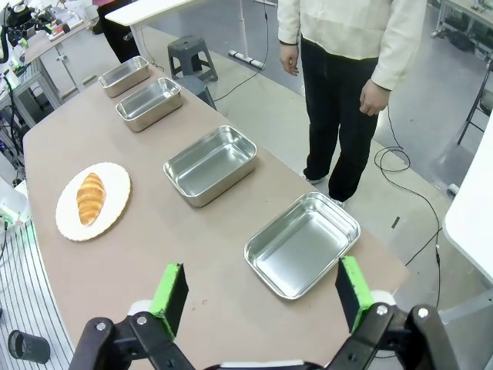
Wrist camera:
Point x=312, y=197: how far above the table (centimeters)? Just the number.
4.9
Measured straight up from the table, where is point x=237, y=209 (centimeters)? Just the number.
0.0
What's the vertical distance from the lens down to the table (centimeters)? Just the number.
48.1
